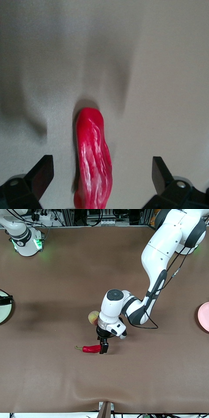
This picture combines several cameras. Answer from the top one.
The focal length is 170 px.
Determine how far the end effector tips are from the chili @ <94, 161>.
approx. 1.4 cm

